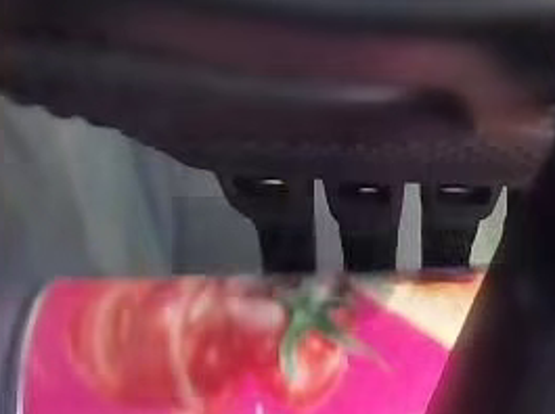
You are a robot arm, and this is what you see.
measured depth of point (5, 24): 6.5 cm
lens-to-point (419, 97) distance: 5.8 cm
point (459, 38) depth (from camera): 5.1 cm
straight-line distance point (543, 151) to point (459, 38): 1.9 cm
